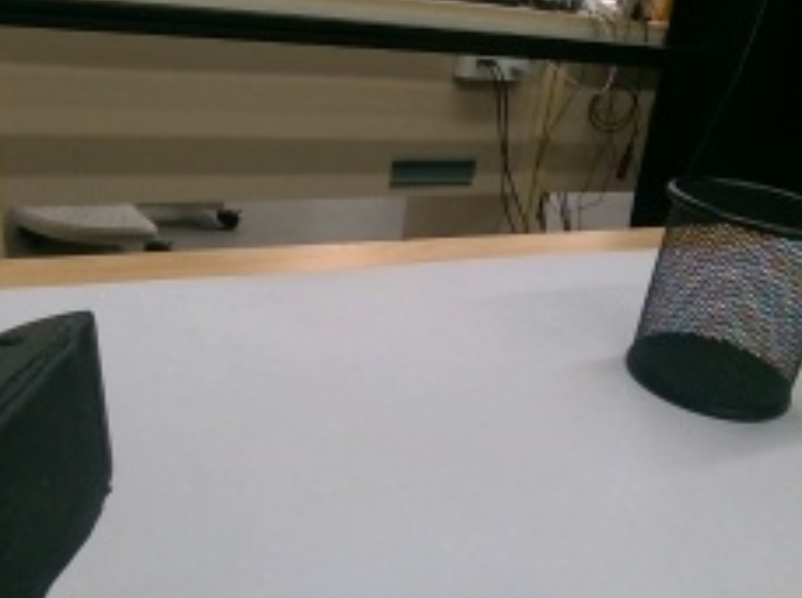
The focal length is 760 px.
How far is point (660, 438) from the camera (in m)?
0.342
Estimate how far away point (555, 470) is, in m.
0.311
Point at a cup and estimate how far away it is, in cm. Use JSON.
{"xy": [747, 271], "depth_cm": 34.2}
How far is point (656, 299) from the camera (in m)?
0.385
